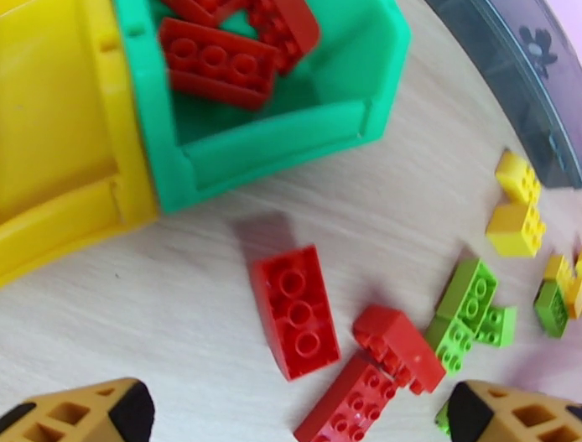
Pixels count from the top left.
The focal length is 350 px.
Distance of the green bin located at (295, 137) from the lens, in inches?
6.0 in
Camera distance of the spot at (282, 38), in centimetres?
17.1 cm
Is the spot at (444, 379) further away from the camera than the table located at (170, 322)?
yes
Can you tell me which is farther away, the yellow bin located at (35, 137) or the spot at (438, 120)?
the spot at (438, 120)
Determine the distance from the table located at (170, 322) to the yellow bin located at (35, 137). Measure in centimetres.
12.1 cm
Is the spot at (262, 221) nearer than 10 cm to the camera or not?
no
